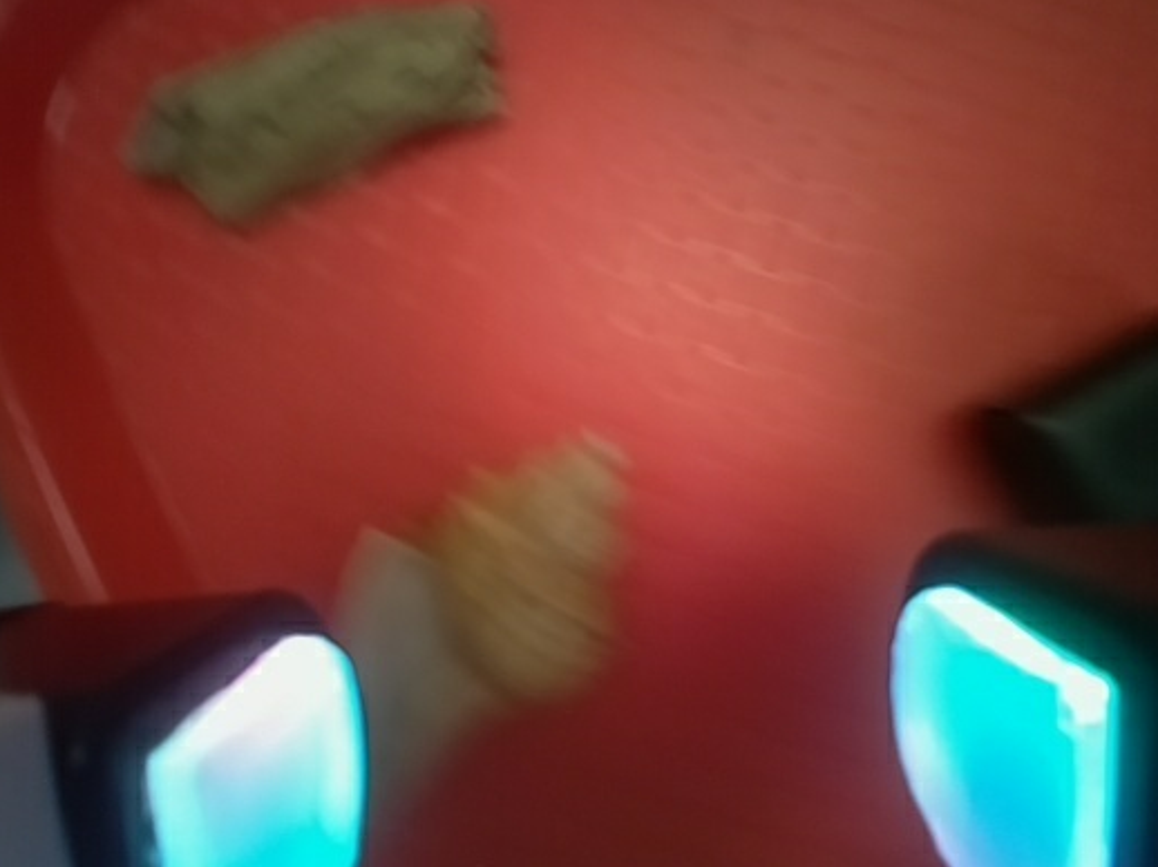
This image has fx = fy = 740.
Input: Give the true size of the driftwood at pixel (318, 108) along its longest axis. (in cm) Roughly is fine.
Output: 7 centimeters
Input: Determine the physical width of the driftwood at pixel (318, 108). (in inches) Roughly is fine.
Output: 1 inch
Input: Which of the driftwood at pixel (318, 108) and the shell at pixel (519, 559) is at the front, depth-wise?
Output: The shell
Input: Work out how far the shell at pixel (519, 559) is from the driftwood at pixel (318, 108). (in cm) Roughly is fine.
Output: 8 centimeters
